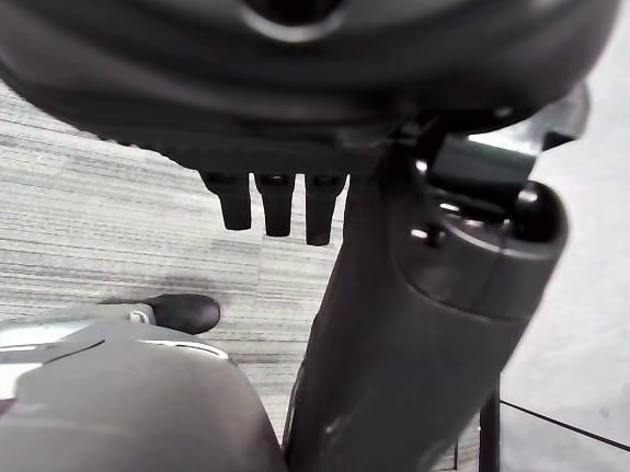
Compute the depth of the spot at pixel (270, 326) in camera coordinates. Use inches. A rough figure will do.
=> 25 in
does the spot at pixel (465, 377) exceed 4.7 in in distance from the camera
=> nope
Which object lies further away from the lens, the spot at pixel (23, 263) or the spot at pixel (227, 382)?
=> the spot at pixel (23, 263)
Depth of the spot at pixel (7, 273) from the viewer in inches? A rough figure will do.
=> 21 in
